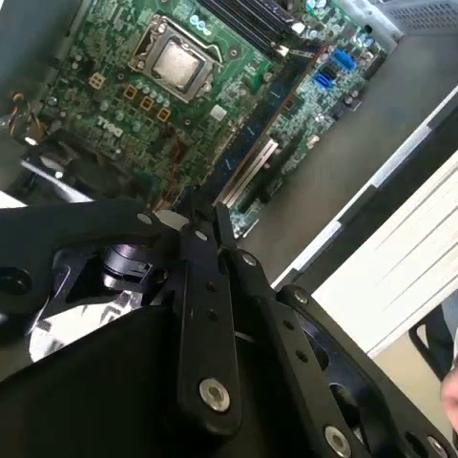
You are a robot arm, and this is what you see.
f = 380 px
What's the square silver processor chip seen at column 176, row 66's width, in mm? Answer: I'd put it at 35 mm.
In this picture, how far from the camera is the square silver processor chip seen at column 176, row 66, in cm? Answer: The square silver processor chip seen at column 176, row 66 sits about 34.4 cm away.
